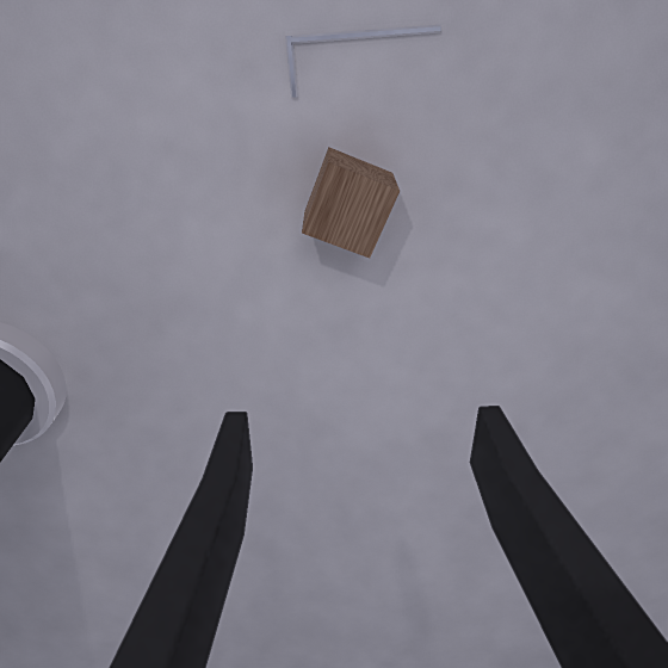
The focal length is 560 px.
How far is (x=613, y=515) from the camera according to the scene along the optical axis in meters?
0.447

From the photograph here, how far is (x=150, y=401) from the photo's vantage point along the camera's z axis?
391mm

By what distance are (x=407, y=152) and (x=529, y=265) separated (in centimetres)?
10.3

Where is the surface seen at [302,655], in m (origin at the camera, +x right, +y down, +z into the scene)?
(-0.030, 0.307, 0.536)

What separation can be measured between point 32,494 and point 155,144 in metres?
0.292

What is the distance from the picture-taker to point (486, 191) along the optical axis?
0.320 m

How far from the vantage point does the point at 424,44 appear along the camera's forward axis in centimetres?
28.4

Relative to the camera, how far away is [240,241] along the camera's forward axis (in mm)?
334

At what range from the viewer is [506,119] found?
0.301 meters

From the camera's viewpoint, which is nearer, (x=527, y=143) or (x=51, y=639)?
(x=527, y=143)

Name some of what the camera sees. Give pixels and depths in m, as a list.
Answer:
- cube [350,203]: 0.284 m

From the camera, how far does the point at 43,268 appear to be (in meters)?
0.342

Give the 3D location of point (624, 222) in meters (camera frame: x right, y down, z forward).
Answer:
(0.170, -0.065, 0.329)

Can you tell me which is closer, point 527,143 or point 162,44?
point 162,44

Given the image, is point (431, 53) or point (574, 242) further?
point (574, 242)

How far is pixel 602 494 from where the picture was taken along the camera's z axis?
1.429 ft

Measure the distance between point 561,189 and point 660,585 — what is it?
377mm

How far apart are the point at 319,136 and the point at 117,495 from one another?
309mm
